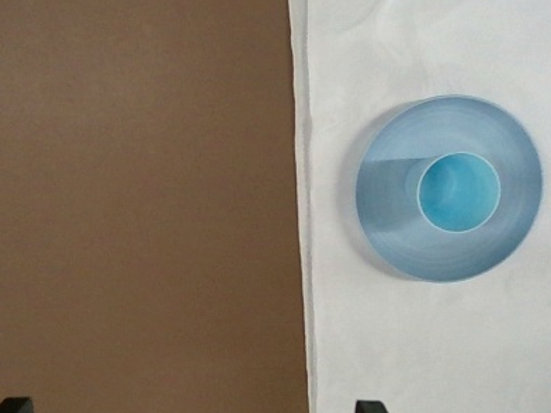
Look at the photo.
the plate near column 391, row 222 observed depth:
60.5 cm
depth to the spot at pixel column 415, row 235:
60.9 cm
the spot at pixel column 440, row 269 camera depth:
60.9 cm
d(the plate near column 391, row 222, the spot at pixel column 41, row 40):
42.3 cm
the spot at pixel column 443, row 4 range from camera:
58.3 cm
